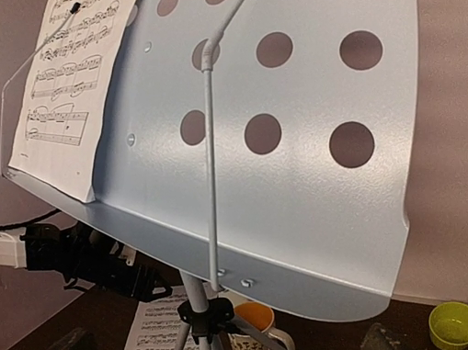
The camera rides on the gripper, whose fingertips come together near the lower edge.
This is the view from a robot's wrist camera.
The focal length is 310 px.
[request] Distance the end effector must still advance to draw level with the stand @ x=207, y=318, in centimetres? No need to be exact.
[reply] I'd say 16 cm.
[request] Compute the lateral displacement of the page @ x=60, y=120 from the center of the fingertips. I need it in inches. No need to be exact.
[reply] 6 in to the left, approximately.
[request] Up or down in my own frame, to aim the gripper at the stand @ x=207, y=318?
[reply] Go down.
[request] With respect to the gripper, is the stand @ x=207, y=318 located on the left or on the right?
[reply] Left, that's it.
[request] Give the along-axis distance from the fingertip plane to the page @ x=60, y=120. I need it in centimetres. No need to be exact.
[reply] Still 19 cm.
